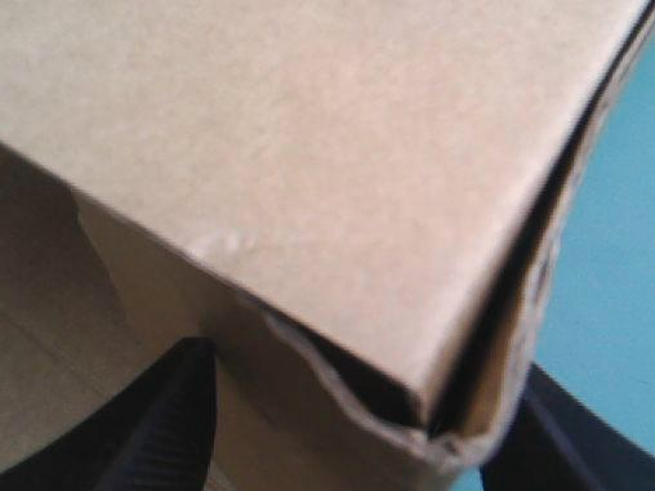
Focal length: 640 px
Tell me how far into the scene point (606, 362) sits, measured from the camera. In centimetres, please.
approx. 25.6 centimetres
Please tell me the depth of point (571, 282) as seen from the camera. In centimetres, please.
approx. 27.2 centimetres
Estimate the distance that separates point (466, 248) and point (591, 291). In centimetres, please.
approx. 20.4 centimetres
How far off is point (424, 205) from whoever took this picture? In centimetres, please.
approx. 9.2 centimetres
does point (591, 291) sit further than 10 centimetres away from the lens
yep
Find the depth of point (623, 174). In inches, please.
approx. 11.6 inches
